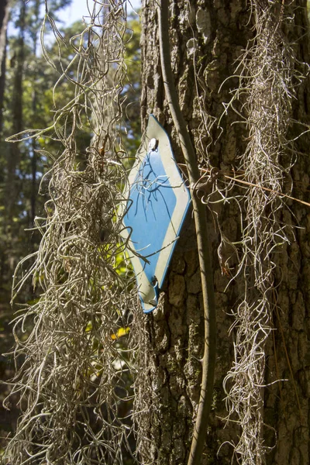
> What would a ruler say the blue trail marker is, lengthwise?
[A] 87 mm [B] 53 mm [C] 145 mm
[C] 145 mm
